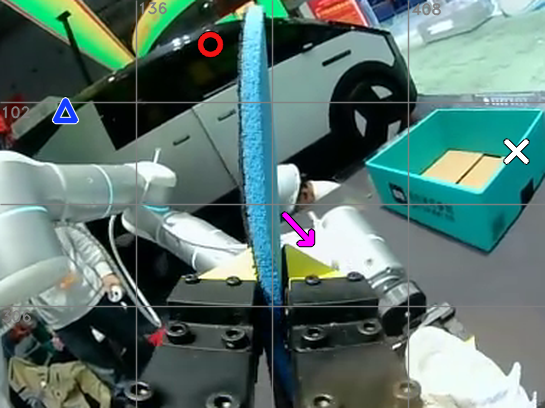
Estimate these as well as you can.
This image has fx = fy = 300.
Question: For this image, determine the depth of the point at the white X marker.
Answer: The distance from the camera to the point at the white X marker is 0.42 m.

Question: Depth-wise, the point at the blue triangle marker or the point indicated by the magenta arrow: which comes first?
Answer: Out of the point at the blue triangle marker and the point indicated by the magenta arrow, closest to the camera is the point indicated by the magenta arrow.

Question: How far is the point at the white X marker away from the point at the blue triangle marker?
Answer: From the point at the white X marker to the point at the blue triangle marker it is 3.12 m.

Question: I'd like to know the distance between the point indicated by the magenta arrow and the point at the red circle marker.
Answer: Going straight from the point indicated by the magenta arrow to the point at the red circle marker covers 2.49 m.

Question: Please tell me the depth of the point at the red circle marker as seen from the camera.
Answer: The camera depth at the point at the red circle marker is 2.42 m.

